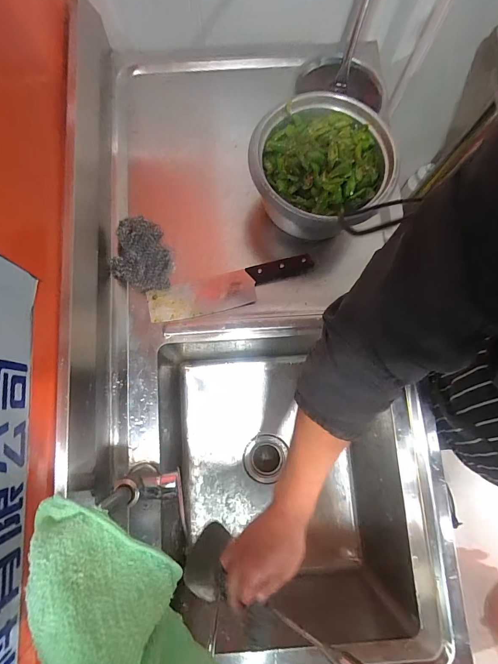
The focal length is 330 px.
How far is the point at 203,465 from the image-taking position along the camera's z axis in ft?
2.549

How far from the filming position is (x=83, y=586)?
24.2cm

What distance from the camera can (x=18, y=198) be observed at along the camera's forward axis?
3.553 ft

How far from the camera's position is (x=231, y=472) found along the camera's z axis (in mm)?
783

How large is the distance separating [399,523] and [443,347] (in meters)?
0.665

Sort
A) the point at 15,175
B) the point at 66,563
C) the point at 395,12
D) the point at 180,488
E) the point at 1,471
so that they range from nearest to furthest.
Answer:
1. the point at 66,563
2. the point at 1,471
3. the point at 180,488
4. the point at 395,12
5. the point at 15,175

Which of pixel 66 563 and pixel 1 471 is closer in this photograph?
pixel 66 563

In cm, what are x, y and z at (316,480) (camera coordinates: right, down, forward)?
(8.1, 18.3, 39.8)

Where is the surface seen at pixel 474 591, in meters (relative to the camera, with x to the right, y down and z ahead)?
(0.837, 0.972, 1.207)

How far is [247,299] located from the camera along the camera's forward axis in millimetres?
611

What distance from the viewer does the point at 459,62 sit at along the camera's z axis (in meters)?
0.904

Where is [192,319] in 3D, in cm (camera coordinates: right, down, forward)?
(-10.5, -2.0, 60.6)

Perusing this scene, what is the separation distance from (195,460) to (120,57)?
877 mm

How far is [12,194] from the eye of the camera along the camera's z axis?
1068 millimetres

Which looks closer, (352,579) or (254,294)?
(254,294)

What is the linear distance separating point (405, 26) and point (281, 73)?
0.357 meters

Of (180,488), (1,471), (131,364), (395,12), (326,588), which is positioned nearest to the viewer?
(1,471)

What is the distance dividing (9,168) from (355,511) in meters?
1.361

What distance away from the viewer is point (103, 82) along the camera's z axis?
71.1cm

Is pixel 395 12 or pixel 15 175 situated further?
pixel 15 175

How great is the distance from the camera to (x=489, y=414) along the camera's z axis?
1.457 feet

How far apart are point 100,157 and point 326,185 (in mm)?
661

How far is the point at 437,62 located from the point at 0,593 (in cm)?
129.6
